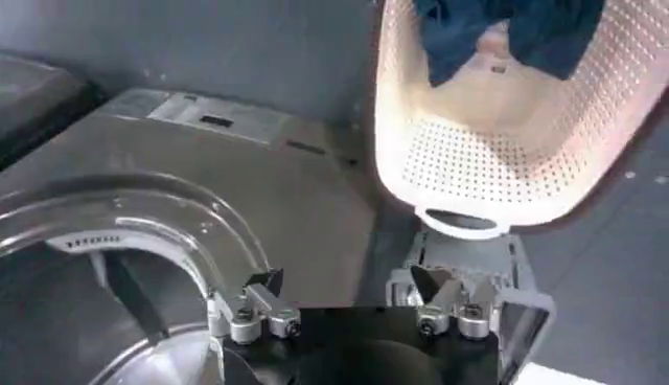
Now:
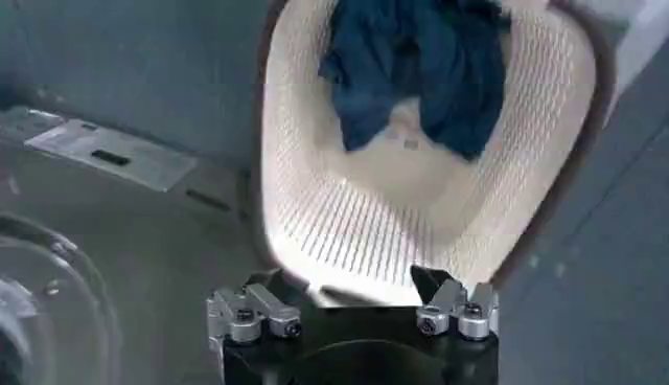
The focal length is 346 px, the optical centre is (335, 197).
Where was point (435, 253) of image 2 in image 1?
[529, 174]
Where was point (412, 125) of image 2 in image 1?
[500, 50]
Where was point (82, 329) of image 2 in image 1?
[235, 257]
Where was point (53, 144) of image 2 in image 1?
[168, 116]
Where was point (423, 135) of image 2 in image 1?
[512, 59]
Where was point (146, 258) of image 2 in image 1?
[269, 200]
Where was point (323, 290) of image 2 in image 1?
[429, 211]
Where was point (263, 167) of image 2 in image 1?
[376, 103]
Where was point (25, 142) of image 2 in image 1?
[147, 117]
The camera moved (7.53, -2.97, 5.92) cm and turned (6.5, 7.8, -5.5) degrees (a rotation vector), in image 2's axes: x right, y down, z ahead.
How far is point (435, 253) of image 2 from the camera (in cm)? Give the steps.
Match in image 1: (529, 174)
Lens distortion: small
With the camera's turn undone = (529, 174) rotated by (-6.5, -7.8, 5.5) degrees = (471, 229)
Parallax in x = 471 - 435 = 36 px
Pixels from centre = 471 - 335 = 136 px
Depth = (focal length * move right - pixels from centre * move ahead) / parallax = (346 * 7.53 - 136 * 5.92) / 36 = (2605.38 - 805.12) / 36 = 1800.26 / 36 = 50.0 cm
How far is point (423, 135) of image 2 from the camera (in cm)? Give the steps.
Match in image 1: (512, 59)
Lens distortion: small
With the camera's turn undone = (512, 59) rotated by (-6.5, -7.8, 5.5) degrees = (461, 123)
Parallax in x = 461 - 423 = 38 px
Pixels from centre = 461 - 335 = 126 px
Depth = (focal length * move right - pixels from centre * move ahead) / parallax = (346 * 7.53 - 126 * 5.92) / 38 = (2605.38 - 745.92) / 38 = 1859.46 / 38 = 48.9 cm
